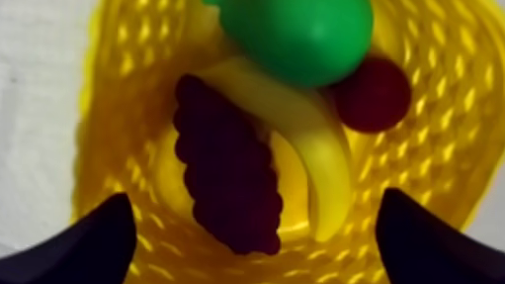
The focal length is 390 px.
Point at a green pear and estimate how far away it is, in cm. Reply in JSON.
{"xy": [304, 20], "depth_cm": 16.5}
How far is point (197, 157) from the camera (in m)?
0.21
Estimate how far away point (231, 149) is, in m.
0.21
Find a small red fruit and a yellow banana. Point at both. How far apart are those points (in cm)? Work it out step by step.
Small red fruit: at (373, 94), depth ≈ 20.2 cm
Yellow banana: at (309, 141), depth ≈ 21.6 cm
Offset in the image plane ≈ 4.2 cm
Depth offset = 21.6 - 20.2 = 1.4 cm
Total distance = √(offset in the image plane² + depth offset²) = √(4.2² + 1.4²) = 4.4 cm
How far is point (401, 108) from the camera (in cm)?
20.6
